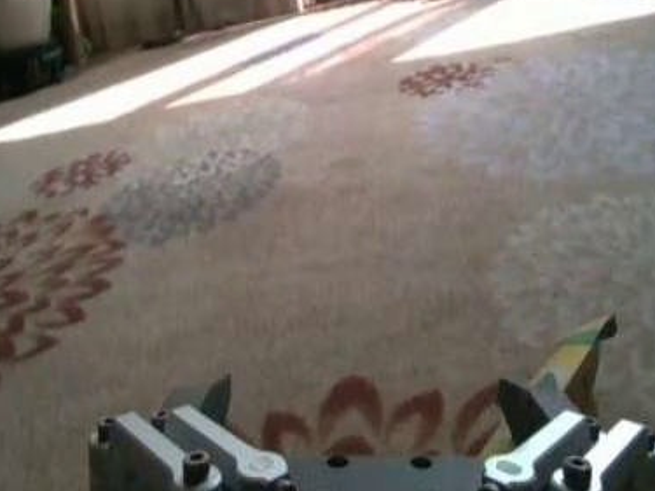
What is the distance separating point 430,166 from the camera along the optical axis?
878mm

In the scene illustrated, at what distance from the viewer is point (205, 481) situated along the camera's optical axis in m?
0.126

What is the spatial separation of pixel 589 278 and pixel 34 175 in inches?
44.52

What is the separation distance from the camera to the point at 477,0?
6.378 ft

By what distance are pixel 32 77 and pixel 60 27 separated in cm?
50.0

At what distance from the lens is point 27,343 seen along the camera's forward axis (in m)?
0.693

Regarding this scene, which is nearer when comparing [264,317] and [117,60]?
[264,317]

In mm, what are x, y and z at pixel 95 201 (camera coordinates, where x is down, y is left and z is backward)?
(-61, 425, -1042)

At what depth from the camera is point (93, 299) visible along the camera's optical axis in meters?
0.744

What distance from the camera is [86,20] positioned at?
107.37 inches

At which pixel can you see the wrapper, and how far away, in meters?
[575,352], 0.410 meters

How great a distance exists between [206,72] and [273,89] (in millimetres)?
467

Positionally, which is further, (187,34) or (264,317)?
(187,34)

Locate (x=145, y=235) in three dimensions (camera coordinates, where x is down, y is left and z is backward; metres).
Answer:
(-0.013, 0.278, -0.875)

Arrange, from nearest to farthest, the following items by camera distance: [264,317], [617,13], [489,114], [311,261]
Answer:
[264,317], [311,261], [489,114], [617,13]

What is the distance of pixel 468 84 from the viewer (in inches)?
46.11

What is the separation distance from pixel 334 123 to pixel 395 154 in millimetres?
237

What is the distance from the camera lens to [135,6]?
272.3 centimetres
